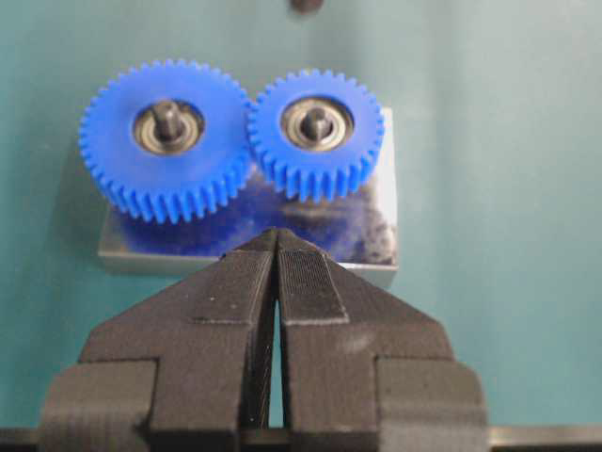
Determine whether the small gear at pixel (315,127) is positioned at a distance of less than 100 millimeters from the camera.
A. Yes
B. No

B. No

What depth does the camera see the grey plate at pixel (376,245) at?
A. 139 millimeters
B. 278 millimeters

B. 278 millimeters

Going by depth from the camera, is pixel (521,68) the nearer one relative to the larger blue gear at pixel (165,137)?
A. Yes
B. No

B. No

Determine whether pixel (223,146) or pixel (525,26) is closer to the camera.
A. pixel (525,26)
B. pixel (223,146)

B. pixel (223,146)

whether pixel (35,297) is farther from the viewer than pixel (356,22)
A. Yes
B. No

B. No

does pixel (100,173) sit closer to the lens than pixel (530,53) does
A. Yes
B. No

A. Yes

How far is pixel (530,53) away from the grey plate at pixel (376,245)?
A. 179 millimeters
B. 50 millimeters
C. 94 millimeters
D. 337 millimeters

A. 179 millimeters

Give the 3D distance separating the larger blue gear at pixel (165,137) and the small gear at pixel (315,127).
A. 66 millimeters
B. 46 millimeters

A. 66 millimeters

